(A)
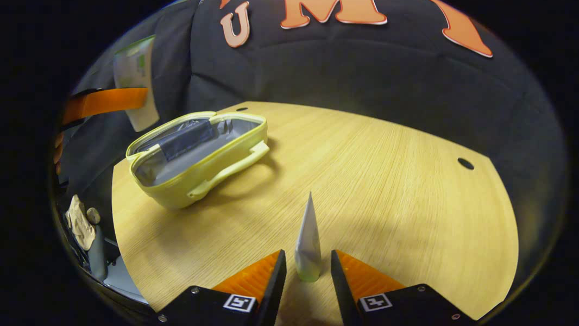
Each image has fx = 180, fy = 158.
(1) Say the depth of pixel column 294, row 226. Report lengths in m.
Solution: about 0.211 m
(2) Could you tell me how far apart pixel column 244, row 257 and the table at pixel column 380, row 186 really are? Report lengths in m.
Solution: about 0.238 m
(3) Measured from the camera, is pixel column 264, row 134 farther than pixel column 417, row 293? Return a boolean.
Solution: true
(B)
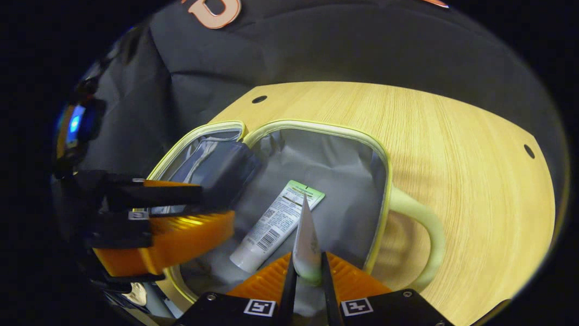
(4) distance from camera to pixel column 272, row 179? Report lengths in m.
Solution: about 0.278 m
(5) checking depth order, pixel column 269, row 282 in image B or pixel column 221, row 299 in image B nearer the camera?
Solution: pixel column 221, row 299 in image B
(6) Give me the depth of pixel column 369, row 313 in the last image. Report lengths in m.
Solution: about 0.046 m
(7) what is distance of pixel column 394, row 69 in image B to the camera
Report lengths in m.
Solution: about 0.402 m
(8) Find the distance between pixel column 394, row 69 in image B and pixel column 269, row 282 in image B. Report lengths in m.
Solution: about 0.613 m
